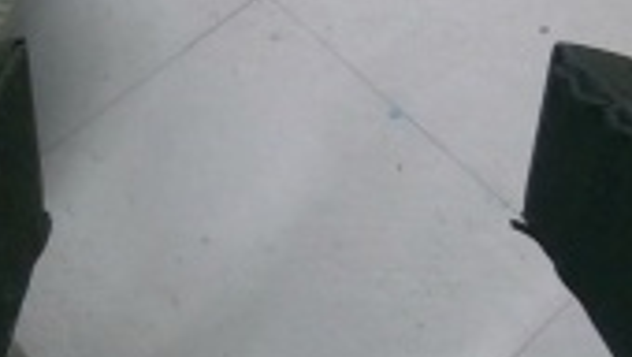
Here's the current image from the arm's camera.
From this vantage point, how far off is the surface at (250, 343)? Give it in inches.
6.0 in
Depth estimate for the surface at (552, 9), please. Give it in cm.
18.5 cm
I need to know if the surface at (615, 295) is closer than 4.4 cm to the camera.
No
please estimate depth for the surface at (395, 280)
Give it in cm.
15.8 cm
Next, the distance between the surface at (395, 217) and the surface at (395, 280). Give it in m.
0.013 m
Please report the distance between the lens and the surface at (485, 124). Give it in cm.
17.3 cm
